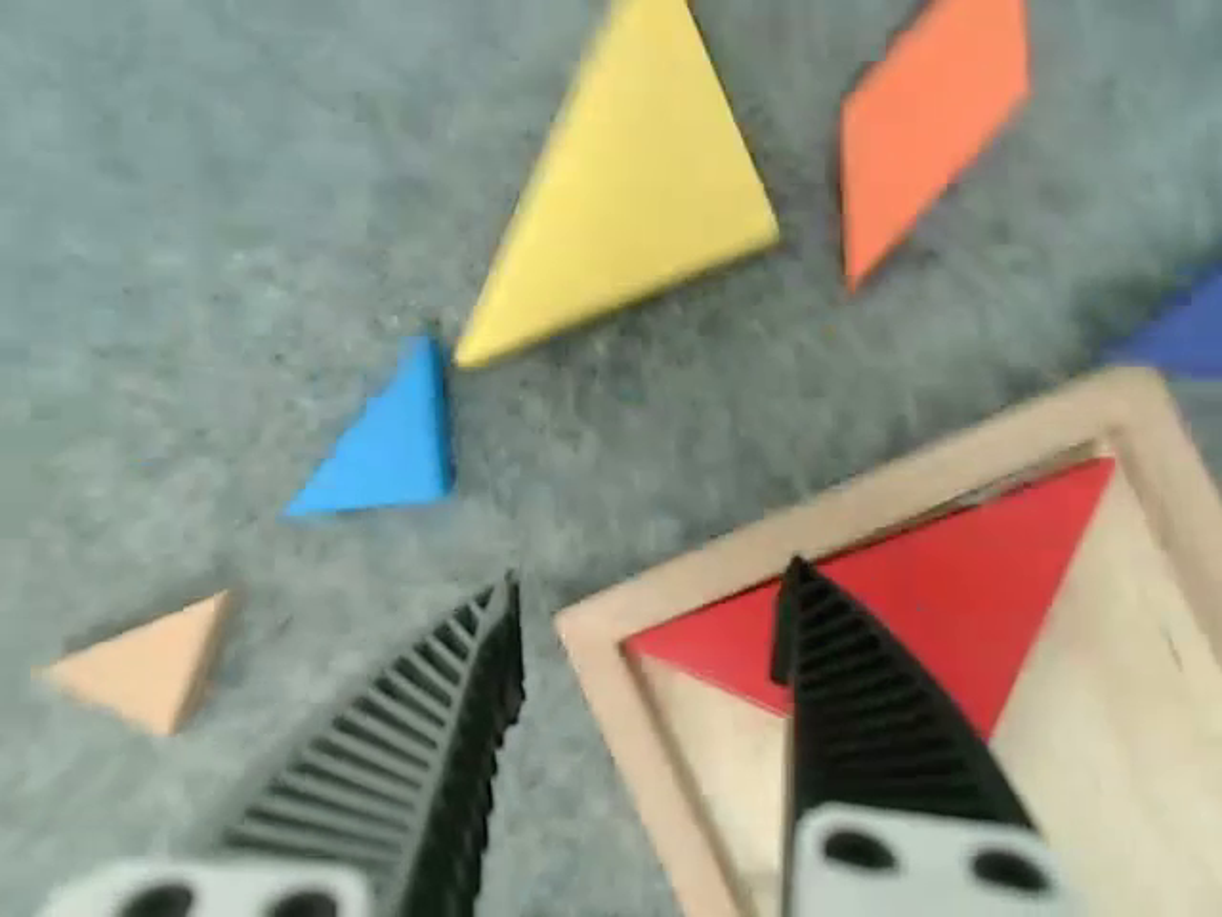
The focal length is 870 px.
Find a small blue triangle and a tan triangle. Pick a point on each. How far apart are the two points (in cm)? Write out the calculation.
Small blue triangle: at (382, 449), depth ≈ 14.2 cm
Tan triangle: at (151, 663), depth ≈ 16.4 cm
Gap in the image plane ≈ 6.3 cm
Depth gap = 16.4 − 14.2 = 2.2 cm
Distance = √(gap in the image plane² + depth gap²) = √(6.3² + 2.2²) = 6.7 cm
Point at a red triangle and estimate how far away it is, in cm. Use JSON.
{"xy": [955, 572], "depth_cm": 13.3}
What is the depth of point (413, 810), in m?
0.084
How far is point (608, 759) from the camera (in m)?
0.154
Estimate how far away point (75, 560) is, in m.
0.174
